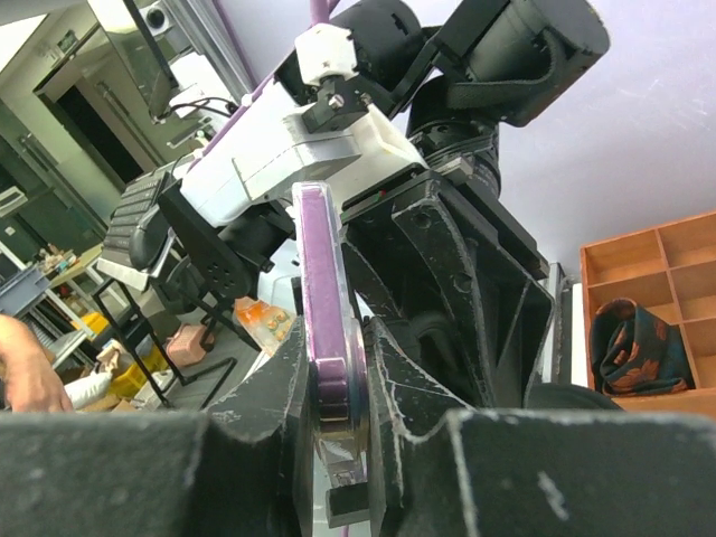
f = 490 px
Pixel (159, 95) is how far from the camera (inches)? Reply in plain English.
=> The camera's distance to pixel (159, 95) comes out to 24.8 in.
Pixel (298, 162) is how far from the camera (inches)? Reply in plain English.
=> The camera's distance to pixel (298, 162) comes out to 7.4 in.
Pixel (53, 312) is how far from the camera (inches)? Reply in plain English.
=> The camera's distance to pixel (53, 312) comes out to 135.5 in.
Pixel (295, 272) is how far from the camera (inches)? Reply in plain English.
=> The camera's distance to pixel (295, 272) comes out to 18.2 in.
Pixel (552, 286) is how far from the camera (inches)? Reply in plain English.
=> The camera's distance to pixel (552, 286) comes out to 26.9 in.
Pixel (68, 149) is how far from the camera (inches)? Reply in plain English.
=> The camera's distance to pixel (68, 149) comes out to 183.9 in.
